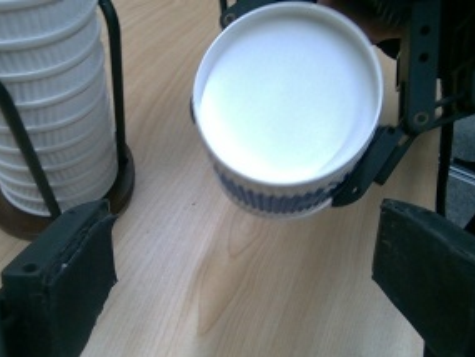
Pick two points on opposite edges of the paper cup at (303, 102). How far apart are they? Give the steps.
Physical span ≈ 5.7 cm
Edges: (203, 143), (380, 72)
Span in the image = √((380 − 203)² + (143 − 72)²) = 191 px
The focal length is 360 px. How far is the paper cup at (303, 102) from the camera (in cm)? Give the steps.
Depth = focal length × physical span / span in the image = 360 × 5.7 / 191 = 10.7 cm
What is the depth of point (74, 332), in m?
0.073
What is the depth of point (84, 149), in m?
0.202
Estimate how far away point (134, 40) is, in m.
0.378
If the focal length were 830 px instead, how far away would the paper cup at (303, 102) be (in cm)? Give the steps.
Depth = focal length × physical span / span in the image = 830 × 5.7 / 191 = 24.8 cm
